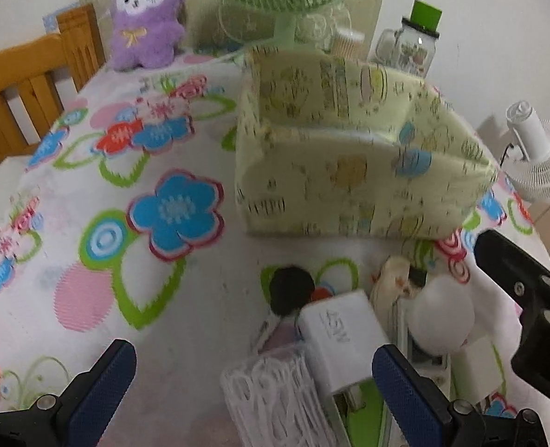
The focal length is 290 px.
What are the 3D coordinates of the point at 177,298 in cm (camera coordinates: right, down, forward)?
(-6.8, 5.1, 18.6)

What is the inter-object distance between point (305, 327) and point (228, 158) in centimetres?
18.3

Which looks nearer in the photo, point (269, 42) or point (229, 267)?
point (229, 267)

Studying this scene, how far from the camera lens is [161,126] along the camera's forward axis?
304 mm

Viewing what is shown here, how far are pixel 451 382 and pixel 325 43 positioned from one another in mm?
604

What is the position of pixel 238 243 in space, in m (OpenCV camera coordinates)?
(-0.028, 0.016, 0.218)

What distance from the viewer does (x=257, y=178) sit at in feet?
0.555

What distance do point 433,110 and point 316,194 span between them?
18.2cm

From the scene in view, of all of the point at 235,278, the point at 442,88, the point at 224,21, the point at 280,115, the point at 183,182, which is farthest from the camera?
the point at 442,88

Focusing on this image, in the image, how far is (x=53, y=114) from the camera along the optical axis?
19.33 inches

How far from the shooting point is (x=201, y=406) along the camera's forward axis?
145 millimetres

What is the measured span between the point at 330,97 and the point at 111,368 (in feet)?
0.961

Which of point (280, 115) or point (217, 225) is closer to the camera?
point (217, 225)

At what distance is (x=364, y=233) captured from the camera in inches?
8.85

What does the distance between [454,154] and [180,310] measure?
264 mm

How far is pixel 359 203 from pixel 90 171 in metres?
0.260

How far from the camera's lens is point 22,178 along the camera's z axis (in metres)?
0.239

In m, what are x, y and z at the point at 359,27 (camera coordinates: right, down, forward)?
(0.183, -0.420, 0.481)

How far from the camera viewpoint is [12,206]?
0.702 feet

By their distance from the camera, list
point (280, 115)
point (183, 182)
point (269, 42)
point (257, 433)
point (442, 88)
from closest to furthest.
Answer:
point (257, 433) < point (183, 182) < point (280, 115) < point (269, 42) < point (442, 88)

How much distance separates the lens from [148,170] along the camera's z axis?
0.845ft

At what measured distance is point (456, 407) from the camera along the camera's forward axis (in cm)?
5.9

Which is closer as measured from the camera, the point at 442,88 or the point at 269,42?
the point at 269,42
